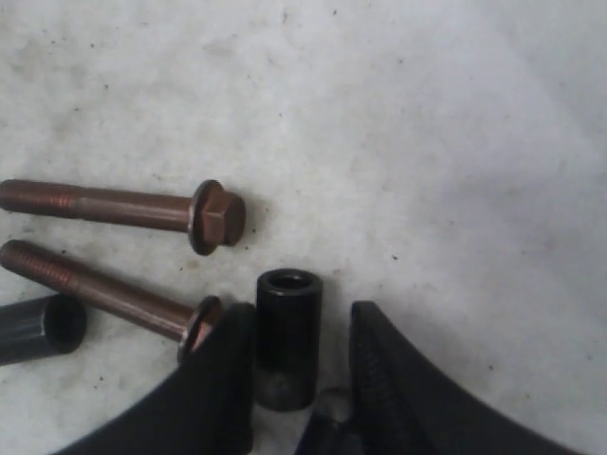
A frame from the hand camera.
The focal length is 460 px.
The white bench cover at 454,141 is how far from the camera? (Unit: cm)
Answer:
In camera coordinates, the white bench cover at 454,141 has a depth of 11.9 cm.
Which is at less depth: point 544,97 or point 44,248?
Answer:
For point 544,97 versus point 44,248, closer to the camera is point 544,97.
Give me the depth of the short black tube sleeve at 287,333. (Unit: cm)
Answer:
The camera depth at the short black tube sleeve at 287,333 is 11.8 cm.
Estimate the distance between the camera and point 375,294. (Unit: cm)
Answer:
From where the picture was taken, point 375,294 is about 12.9 cm away.
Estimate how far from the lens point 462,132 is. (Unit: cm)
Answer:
The z-distance from the camera to point 462,132 is 11.9 cm.
